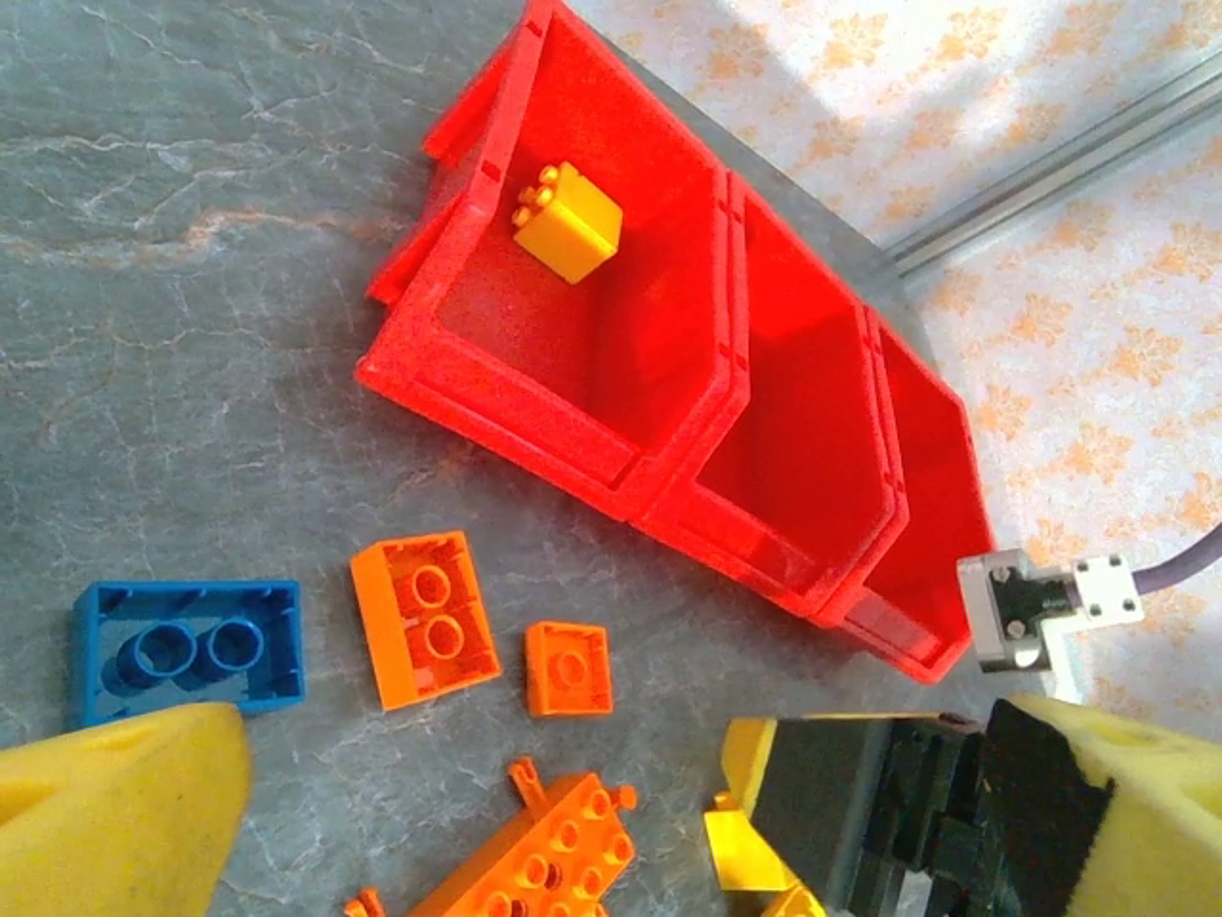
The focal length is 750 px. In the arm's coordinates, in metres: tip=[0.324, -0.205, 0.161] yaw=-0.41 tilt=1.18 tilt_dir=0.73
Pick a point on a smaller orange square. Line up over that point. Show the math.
Smaller orange square: at (569, 669)
Where the gripper would land: (192, 823)
Error right in the image ≈ 0.112 m
Error up in the image ≈ 0.058 m
Image right, in the arm's axes = (cos(yaw), sin(yaw)) = (cos(-0.41), sin(-0.41)) = (0.917, -0.399)
Image up, in the arm's axes = (-sin(yaw), cos(yaw)) = (0.399, 0.917)
Move = error right * image right + error up * image up = 0.112 * (0.917, -0.399) + 0.058 * (0.399, 0.917) = (0.126, 0.008) m
New position = tip + move = (0.324, -0.205) + (0.126, 0.008) = (0.450, -0.197) m
Length of the move = sqrt(0.126^2 + 0.008^2) = 0.126 m
Lined up to begin with (within 0.02 m)? 0.126 >= 0.02, so no
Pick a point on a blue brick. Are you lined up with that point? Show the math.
Blue brick: at (186, 652)
Where the gripper would land: (192, 823)
Error right in the image ≈ -0.018 m
Error up in the image ≈ 0.035 m
Image right, in the arm's axes = (cos(yaw), sin(yaw)) = (cos(-0.41), sin(-0.41)) = (0.917, -0.399)
Image up, in the arm's axes = (-sin(yaw), cos(yaw)) = (0.399, 0.917)
Move = error right * image right + error up * image up = -0.018 * (0.917, -0.399) + 0.035 * (0.399, 0.917) = (-0.003, 0.039) m
New position = tip + move = (0.324, -0.205) + (-0.003, 0.039) = (0.321, -0.166) m
Length of the move = sqrt((-0.003)^2 + 0.039^2) = 0.039 m
Lined up (within 0.02 m)? 0.039 >= 0.02, so no
